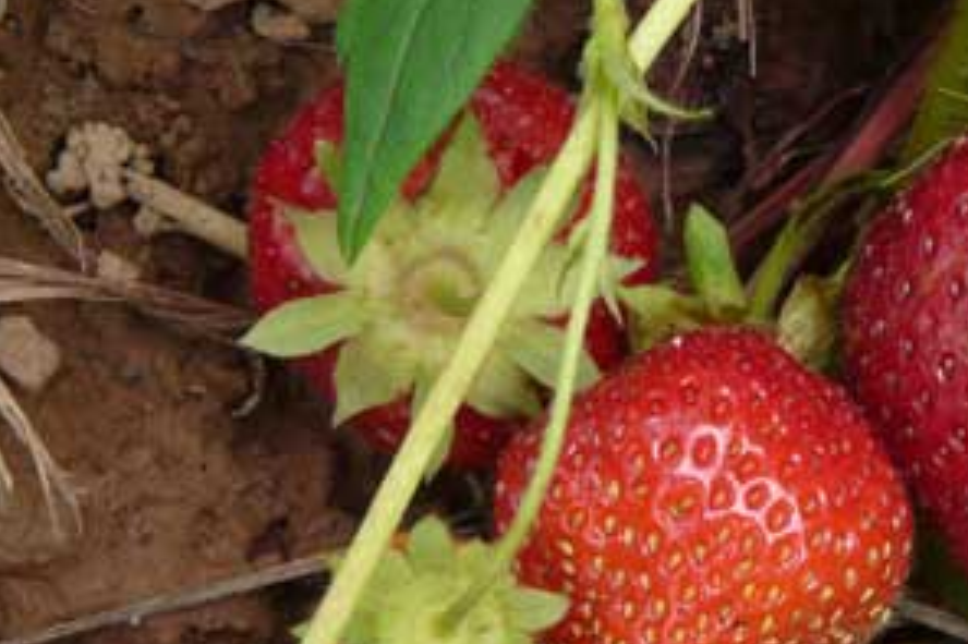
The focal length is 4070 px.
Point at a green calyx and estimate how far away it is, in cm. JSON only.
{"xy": [433, 292], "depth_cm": 30.7}
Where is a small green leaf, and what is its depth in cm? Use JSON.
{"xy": [430, 31], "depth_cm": 28.3}
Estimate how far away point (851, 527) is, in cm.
30.4
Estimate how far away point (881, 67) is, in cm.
35.2
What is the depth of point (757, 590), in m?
0.30
